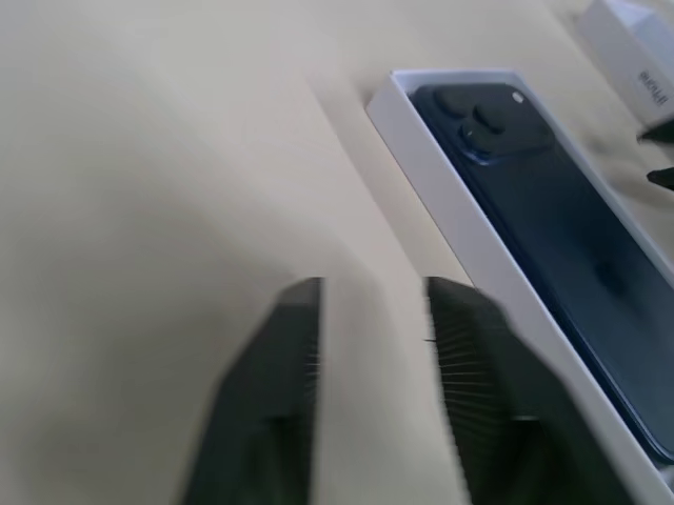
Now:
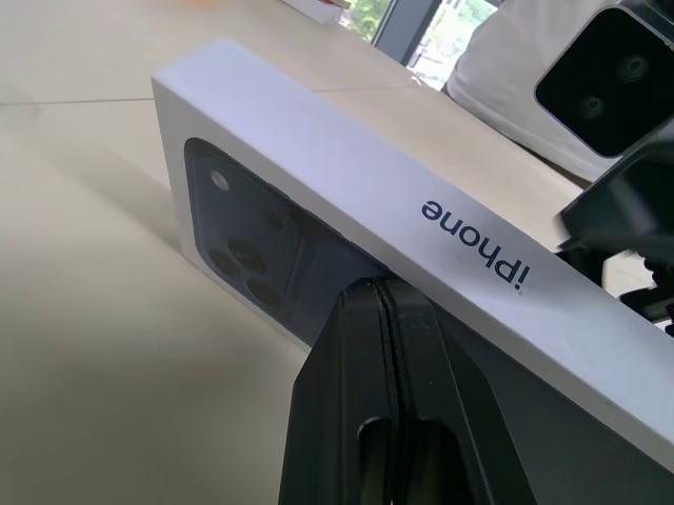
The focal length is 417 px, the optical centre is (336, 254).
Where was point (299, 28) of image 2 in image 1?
out of view
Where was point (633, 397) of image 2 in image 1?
out of view
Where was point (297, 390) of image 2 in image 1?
on the gripper
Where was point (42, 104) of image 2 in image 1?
out of view
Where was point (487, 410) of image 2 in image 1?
on the gripper
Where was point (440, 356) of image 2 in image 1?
on the gripper
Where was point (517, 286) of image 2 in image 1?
out of view
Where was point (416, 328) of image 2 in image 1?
on the gripper
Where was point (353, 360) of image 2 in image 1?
on the gripper
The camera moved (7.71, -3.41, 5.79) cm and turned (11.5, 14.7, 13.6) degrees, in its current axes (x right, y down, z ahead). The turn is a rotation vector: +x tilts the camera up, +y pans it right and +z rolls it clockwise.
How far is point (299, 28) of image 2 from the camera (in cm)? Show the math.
In image 1: out of view, so can't triangulate
Estimated depth ≈ 51.8 cm
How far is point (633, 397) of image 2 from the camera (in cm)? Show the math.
In image 1: out of view, so can't triangulate
Estimated depth ≈ 8.7 cm
